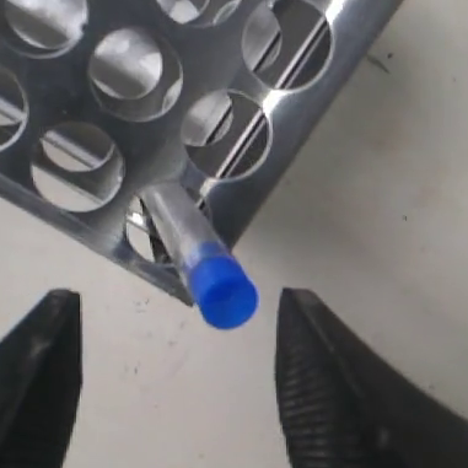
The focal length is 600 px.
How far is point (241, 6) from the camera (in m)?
0.14
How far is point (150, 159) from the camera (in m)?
0.15
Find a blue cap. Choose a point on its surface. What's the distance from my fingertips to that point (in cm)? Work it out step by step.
Where the fingertips would meet: pixel (182, 333), depth ≈ 12.0 cm
Blue cap: pixel (224, 291), depth ≈ 10.6 cm
Ahead = object depth − fingertip depth = 10.6 − 12.0 = -1.4 cm
Right of the fingertips ≈ 0.7 cm
Down from the fingertips ≈ -1.1 cm
Total distance = √(ahead² + right² + down²) = √((-1.4)² + 0.7² + (-1.1)²) = 1.9 cm
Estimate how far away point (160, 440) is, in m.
0.26
